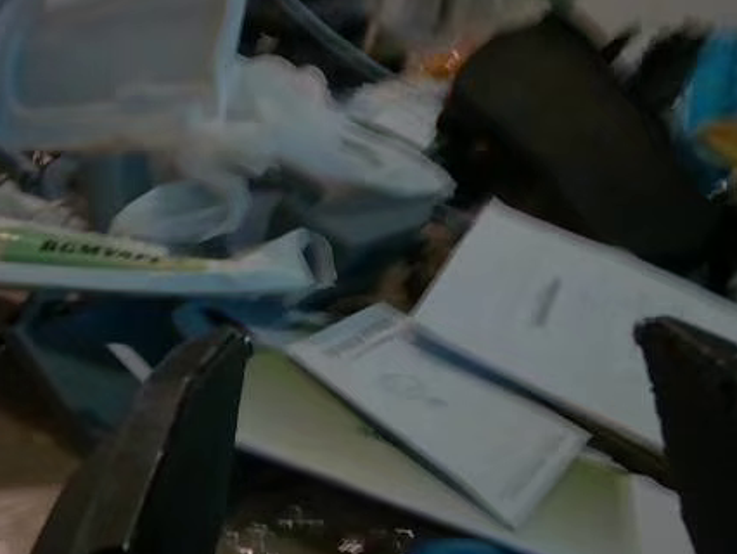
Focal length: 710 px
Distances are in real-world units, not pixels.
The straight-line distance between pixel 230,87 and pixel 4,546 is 192 mm.
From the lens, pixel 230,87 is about 297 mm away.
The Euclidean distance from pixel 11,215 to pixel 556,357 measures 219 mm.
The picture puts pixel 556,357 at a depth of 238 mm.
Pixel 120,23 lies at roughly 321 mm from the camera.
